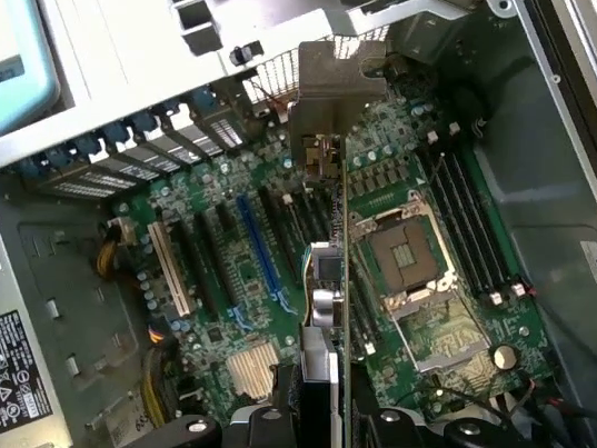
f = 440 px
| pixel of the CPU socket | (405,255) |
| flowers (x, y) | Flowers not found. |
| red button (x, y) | Not in view. |
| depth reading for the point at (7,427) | 246 mm. |
